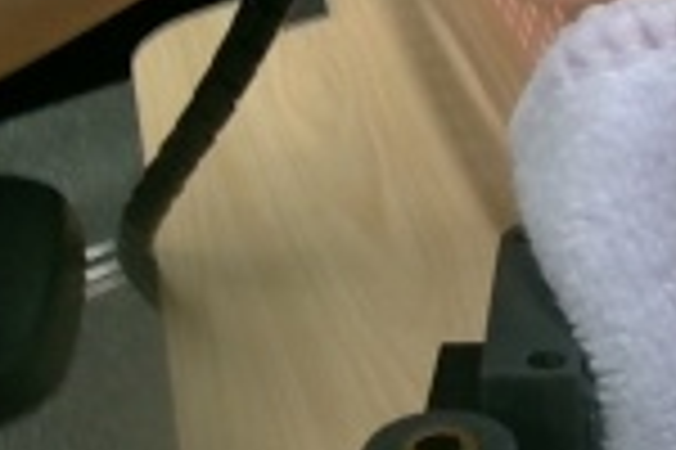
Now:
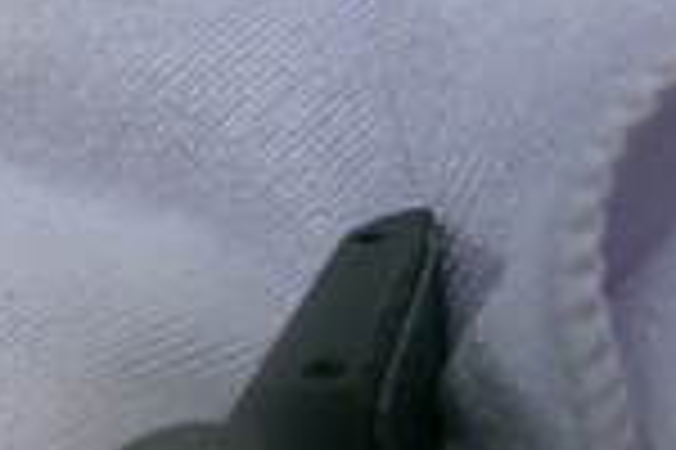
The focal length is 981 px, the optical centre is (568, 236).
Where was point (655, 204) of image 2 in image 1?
out of view
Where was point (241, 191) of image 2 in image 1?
out of view
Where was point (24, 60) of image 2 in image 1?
out of view
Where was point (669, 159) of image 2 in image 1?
out of view
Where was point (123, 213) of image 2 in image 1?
out of view
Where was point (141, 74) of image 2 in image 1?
out of view
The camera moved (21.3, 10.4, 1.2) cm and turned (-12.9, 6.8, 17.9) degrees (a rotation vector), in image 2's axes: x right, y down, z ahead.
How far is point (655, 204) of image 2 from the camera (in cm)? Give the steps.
Same point in image 1: out of view, so can't triangulate
Depth by eye ~ 8.1 cm
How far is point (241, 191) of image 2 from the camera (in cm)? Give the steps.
Same point in image 1: out of view, so can't triangulate
Depth by eye ~ 12.8 cm
